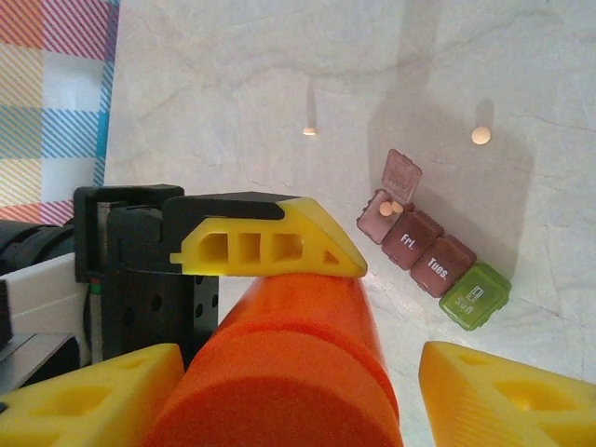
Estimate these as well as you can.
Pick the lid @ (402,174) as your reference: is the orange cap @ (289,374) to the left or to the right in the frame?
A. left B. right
A.
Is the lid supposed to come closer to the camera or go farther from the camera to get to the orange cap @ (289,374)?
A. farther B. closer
B.
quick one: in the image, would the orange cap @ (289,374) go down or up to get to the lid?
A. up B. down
A.
